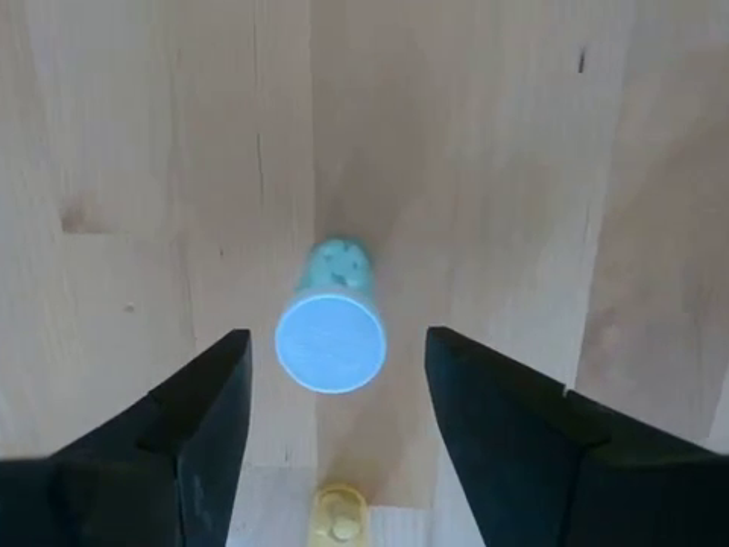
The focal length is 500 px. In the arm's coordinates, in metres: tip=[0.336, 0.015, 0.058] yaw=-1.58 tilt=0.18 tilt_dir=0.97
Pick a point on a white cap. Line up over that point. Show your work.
White cap: at (328, 341)
Spot straight below the gripper: (342, 344)
Offset right in the picture ≈ -0.003 m
Offset up in the picture ≈ 0.001 m
Picture right, in the arm's axes = (cos(yaw), sin(yaw)) = (cos(-1.58), sin(-1.58)) = (-0.009, -1.000)
Picture up, in the arm's axes = (-sin(yaw), cos(yaw)) = (1.000, -0.009)
Move = offset right × picture right + offset up × picture up = -0.003 × (-0.009, -1.000) + 0.001 × (1.000, -0.009) = (0.001, 0.003) m
New position = tip + move = (0.336, 0.015) + (0.001, 0.003) = (0.337, 0.018) m
Length of the move = √(0.001² + 0.003²) = 0.003 m
Lined up to begin with (within 0.02 m)? 0.003 < 0.02, so yes
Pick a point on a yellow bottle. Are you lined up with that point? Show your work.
Yellow bottle: at (339, 515)
Spot straight below the gripper: (342, 344)
Offset right in the picture ≈ -0.001 m
Offset up in the picture ≈ -0.097 m
Picture right, in the arm's axes = (cos(yaw), sin(yaw)) = (cos(-1.58), sin(-1.58)) = (-0.009, -1.000)
Picture up, in the arm's axes = (-sin(yaw), cos(yaw)) = (1.000, -0.009)
Move = offset right × picture right + offset up × picture up = -0.001 × (-0.009, -1.000) + (-0.097) × (1.000, -0.009) = (-0.097, 0.002) m
New position = tip + move = (0.336, 0.015) + (-0.097, 0.002) = (0.239, 0.017) m
Length of the move = √((-0.097)² + 0.002²) = 0.097 m
Lined up (within 0.02 m)? 0.097 ≥ 0.02, so no
